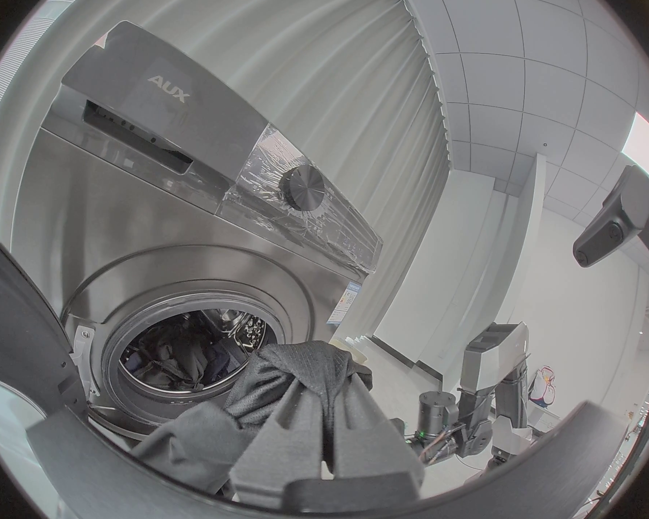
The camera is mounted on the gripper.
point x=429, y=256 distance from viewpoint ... 235 cm
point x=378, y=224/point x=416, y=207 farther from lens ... Point x=416, y=207
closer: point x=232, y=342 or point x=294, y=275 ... Point x=294, y=275
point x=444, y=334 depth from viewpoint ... 207 cm
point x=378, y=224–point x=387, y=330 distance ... 161 cm
